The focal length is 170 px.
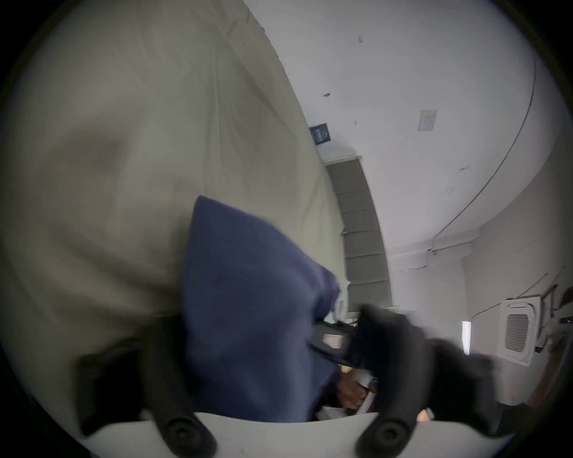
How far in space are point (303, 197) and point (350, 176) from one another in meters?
1.011

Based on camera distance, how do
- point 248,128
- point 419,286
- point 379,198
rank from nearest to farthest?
1. point 248,128
2. point 379,198
3. point 419,286

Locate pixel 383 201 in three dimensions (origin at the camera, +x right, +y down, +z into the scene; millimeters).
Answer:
(1283, -370, 1995)

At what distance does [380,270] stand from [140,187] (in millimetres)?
1083

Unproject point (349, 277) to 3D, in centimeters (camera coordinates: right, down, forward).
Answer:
(37.2, 28.5, 93.9)

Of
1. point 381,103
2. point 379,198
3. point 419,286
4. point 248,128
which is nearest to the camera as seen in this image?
point 248,128

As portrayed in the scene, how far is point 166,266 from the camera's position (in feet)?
0.211

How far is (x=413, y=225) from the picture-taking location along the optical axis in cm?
272.9

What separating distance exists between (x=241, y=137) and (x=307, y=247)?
23.3 cm

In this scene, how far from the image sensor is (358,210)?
107.8 cm

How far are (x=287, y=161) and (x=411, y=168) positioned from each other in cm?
176.9

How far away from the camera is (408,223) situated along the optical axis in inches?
103.22

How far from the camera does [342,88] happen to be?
765 mm

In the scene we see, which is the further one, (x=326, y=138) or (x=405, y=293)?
(x=405, y=293)

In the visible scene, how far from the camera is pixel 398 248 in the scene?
162.06 inches

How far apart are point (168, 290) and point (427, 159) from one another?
2.002 meters

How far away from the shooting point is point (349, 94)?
0.802 m

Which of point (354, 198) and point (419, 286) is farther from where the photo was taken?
point (419, 286)

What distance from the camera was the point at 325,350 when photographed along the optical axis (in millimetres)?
162

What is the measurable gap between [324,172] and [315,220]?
27.27 inches

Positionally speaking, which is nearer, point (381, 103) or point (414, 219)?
point (381, 103)

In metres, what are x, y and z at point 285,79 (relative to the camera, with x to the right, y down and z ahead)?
(-0.006, -0.610, 0.513)

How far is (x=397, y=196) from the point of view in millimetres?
1870
